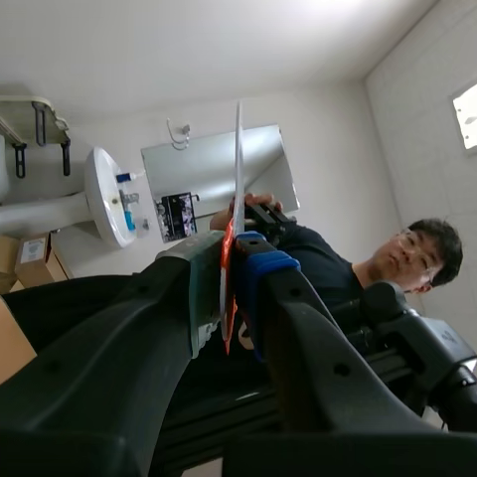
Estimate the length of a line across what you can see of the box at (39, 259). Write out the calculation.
True size ≈ 23.8 cm
Opposite edges: (16, 265), (59, 255)
Size in the image = √((59 - 16)² + (265 - 255)²) = 44 px
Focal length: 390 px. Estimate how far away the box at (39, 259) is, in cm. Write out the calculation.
Depth = focal length × true size / size in the image = 390 × 23.8 / 44 = 211.0 cm
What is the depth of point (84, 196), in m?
2.100
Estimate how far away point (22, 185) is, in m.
2.196
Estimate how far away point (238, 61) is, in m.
1.915
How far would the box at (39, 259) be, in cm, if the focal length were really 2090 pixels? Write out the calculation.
Depth = focal length × true size / size in the image = 2090 × 23.8 / 44 = 1130.5 cm
